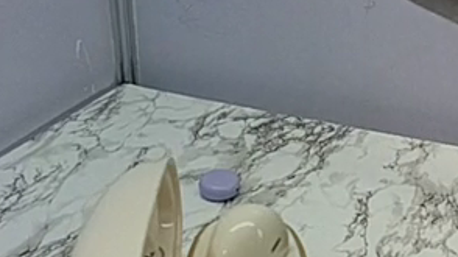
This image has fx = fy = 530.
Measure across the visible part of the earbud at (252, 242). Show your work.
True span: about 1.5 cm
Edge pixels: (211, 242), (288, 242)
Span in the image = 288 - 211 = 77 px
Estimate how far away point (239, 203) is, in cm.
60.5
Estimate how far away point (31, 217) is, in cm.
57.2
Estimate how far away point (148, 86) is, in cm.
100.2
